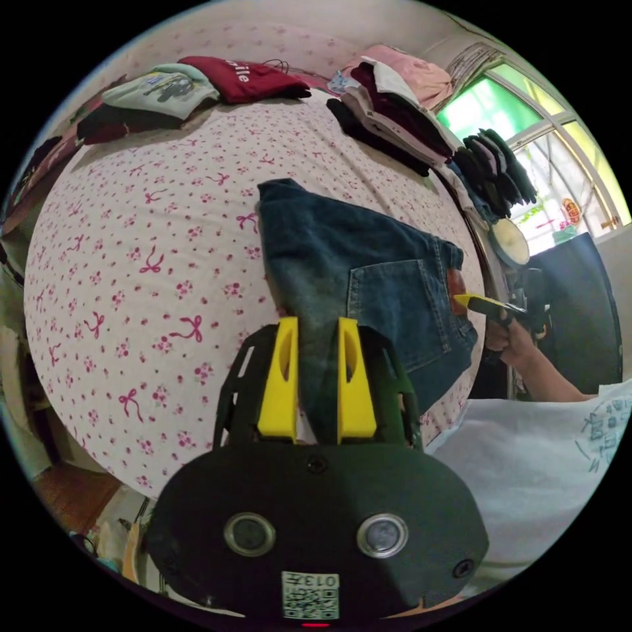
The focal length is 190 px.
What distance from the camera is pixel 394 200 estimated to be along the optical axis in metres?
0.39

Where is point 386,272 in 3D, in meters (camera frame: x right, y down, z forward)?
(0.101, -0.073, 0.258)

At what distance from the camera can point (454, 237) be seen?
0.52 meters

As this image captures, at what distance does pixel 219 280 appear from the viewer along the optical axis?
196 mm

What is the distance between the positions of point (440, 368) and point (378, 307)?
0.16 metres

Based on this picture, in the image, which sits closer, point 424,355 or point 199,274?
point 199,274

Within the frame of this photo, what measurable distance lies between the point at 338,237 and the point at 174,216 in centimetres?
22.8

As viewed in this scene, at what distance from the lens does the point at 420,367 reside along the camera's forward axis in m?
0.25

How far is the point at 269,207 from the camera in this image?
201 mm

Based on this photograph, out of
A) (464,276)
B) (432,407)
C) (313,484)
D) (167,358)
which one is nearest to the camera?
(313,484)

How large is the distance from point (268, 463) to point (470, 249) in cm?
93.4

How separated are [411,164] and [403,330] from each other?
28.04 inches

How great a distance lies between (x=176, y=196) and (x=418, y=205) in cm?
60.0

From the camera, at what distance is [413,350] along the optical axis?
9.99 inches

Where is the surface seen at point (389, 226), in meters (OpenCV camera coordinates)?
(0.112, -0.150, 0.258)

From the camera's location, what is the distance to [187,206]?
0.19m

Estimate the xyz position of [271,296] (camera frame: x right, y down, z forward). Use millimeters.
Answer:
(-56, -30, 218)

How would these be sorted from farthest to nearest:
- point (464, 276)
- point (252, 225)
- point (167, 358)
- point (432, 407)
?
point (464, 276) > point (432, 407) > point (252, 225) > point (167, 358)

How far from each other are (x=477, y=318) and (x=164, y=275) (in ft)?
2.52

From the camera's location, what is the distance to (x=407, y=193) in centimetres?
43.8

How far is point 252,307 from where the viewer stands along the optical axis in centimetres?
20.7

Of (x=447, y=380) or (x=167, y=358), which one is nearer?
(x=167, y=358)

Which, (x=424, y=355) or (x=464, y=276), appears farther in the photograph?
(x=464, y=276)
